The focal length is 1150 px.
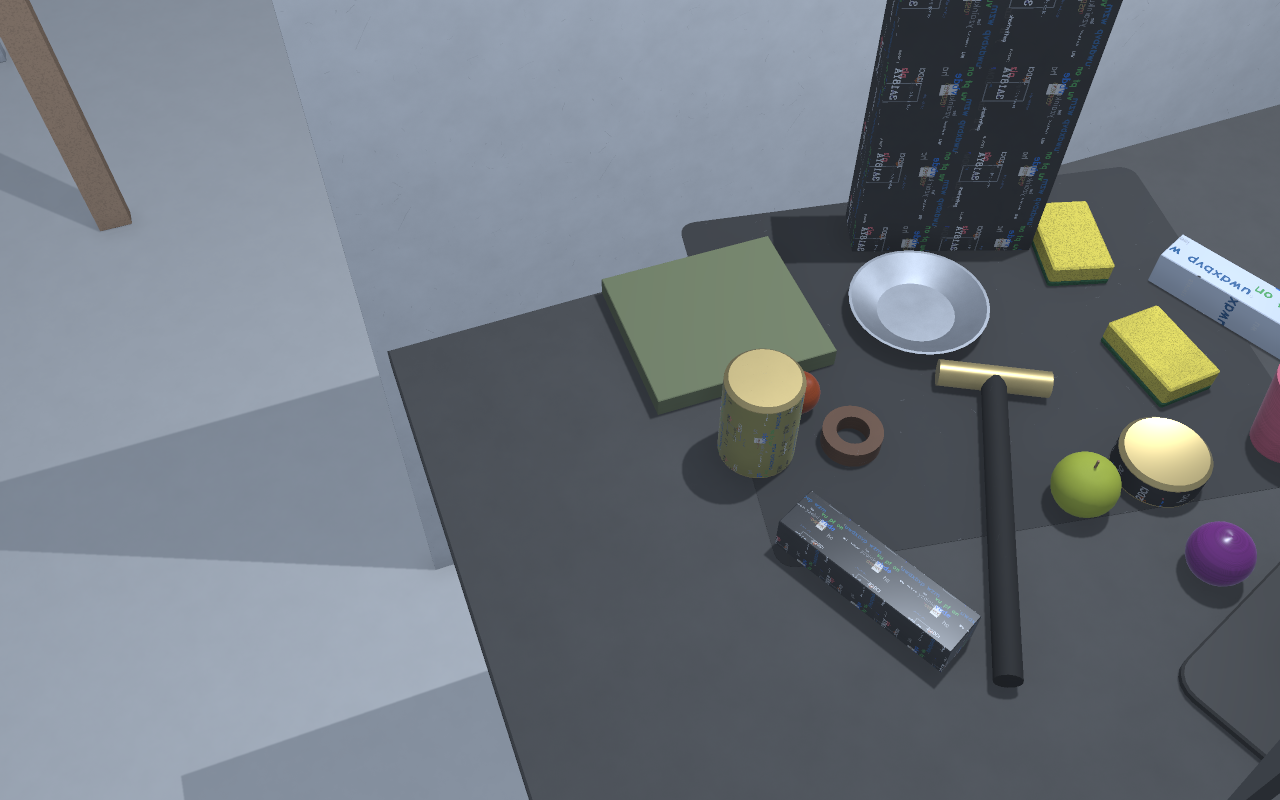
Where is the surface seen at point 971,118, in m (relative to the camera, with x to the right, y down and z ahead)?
(0.325, -0.276, 1.130)

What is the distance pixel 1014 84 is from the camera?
109.9 centimetres

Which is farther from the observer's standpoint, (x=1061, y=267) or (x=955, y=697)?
(x=1061, y=267)

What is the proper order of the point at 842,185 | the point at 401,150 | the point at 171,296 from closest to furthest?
1. the point at 401,150
2. the point at 842,185
3. the point at 171,296

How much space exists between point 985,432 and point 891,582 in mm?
209

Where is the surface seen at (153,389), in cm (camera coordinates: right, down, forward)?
(-98.0, -2.1, 232.6)

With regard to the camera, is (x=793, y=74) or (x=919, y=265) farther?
(x=793, y=74)

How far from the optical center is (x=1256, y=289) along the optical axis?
1.186 metres

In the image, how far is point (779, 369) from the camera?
40.66 inches

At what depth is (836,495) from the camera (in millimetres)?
1082

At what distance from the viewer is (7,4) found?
214.9 cm

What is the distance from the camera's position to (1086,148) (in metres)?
1.823

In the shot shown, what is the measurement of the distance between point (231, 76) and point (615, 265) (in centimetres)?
176.6

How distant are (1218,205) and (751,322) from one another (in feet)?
1.914

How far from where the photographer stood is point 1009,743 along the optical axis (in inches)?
36.92

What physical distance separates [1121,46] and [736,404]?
1032mm

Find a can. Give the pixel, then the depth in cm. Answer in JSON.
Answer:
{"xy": [1161, 461], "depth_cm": 106.3}

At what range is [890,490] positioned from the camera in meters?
1.085
